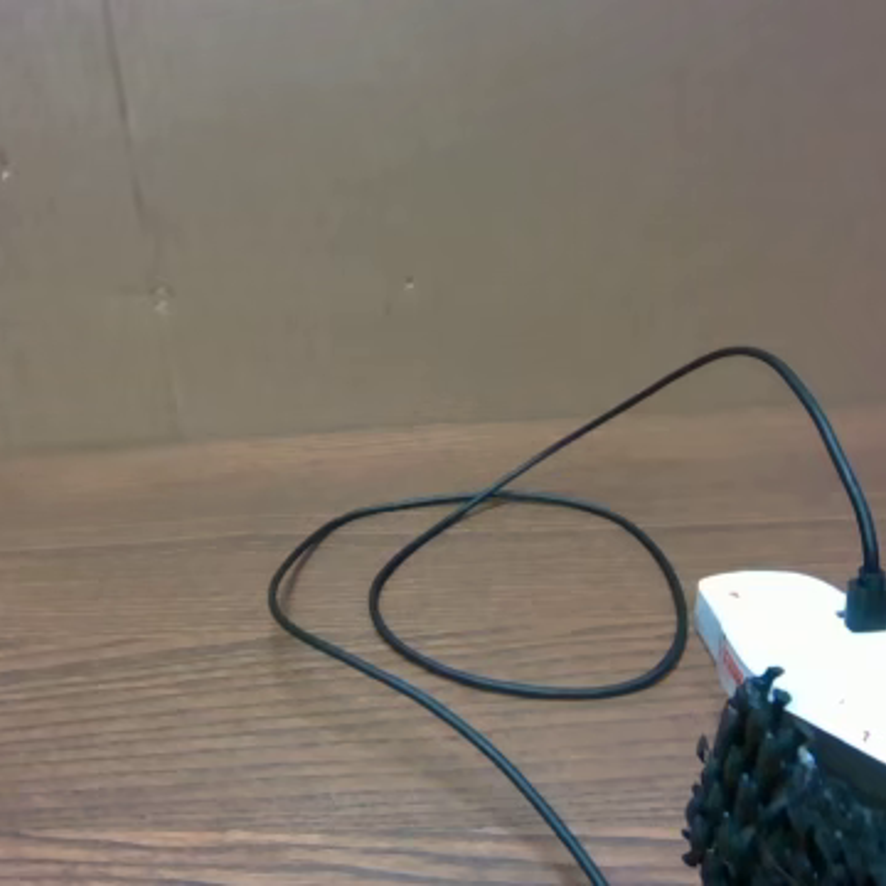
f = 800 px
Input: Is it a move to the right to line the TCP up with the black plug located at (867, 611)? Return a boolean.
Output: True
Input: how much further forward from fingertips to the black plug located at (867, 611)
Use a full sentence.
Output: The approach depth from the fingertips to the black plug located at (867, 611) is about 0.166 m.
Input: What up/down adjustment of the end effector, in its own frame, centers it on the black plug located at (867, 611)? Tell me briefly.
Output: It's 0.106 m down in the gripper's frame.
